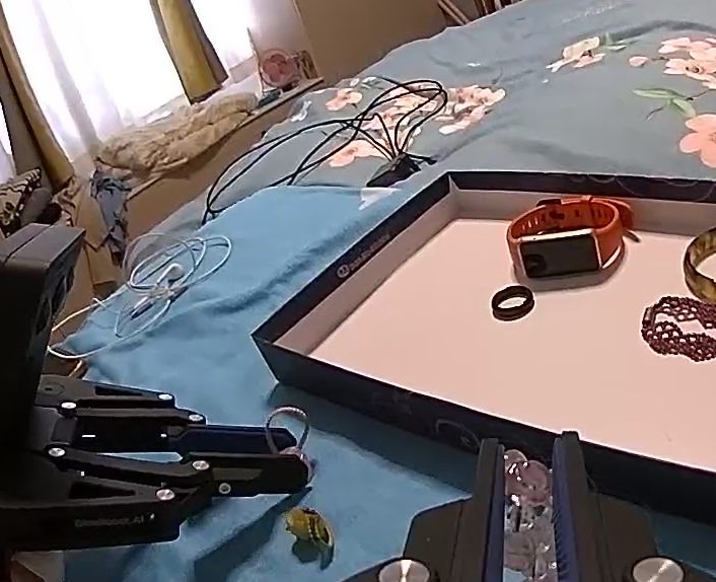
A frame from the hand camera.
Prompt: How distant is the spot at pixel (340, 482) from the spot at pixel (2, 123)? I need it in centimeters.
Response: 241.8

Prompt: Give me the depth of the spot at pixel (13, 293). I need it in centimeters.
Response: 18.9

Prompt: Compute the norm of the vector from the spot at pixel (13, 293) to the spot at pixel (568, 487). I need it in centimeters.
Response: 18.2

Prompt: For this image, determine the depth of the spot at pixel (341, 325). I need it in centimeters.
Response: 37.1

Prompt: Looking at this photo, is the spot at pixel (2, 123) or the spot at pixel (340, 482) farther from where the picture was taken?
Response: spot at pixel (2, 123)

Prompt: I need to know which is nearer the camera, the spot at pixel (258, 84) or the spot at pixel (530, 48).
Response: spot at pixel (530, 48)

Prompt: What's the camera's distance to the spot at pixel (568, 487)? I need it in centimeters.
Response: 9.4

